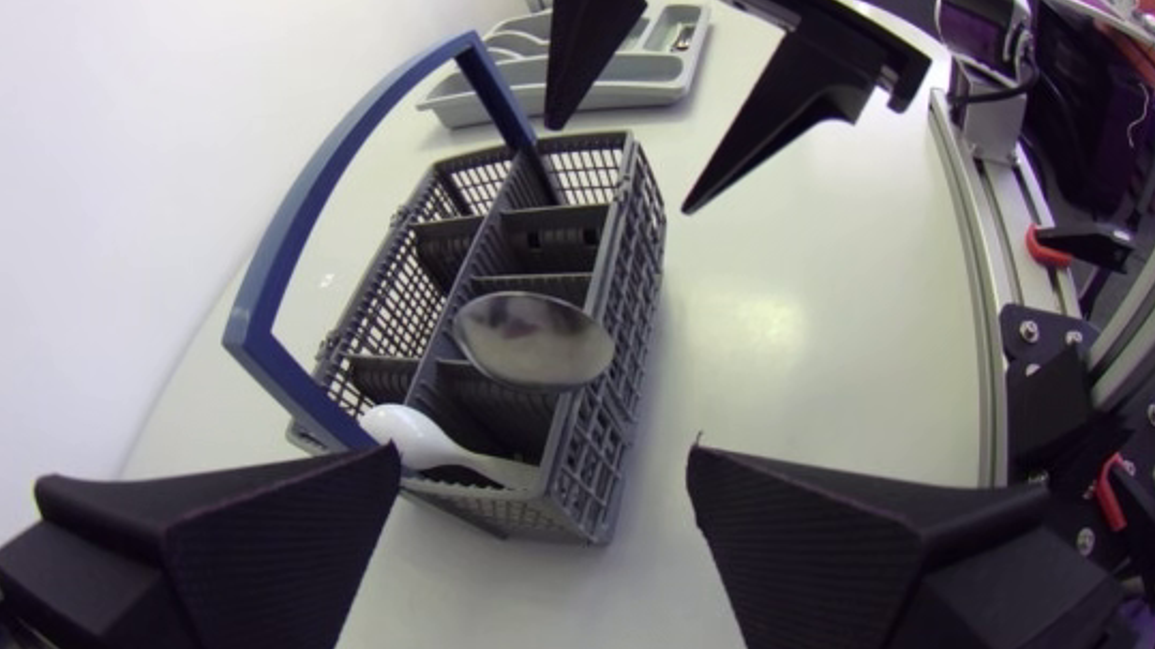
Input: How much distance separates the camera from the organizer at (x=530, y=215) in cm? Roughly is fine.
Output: 27 centimeters
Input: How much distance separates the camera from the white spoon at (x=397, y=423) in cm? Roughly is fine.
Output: 20 centimeters
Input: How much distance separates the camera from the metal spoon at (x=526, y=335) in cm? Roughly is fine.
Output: 13 centimeters
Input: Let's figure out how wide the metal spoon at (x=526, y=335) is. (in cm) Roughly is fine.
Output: 3 centimeters
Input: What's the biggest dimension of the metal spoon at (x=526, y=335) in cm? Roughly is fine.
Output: 5 centimeters
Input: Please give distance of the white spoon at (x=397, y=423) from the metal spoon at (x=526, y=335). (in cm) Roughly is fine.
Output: 9 centimeters
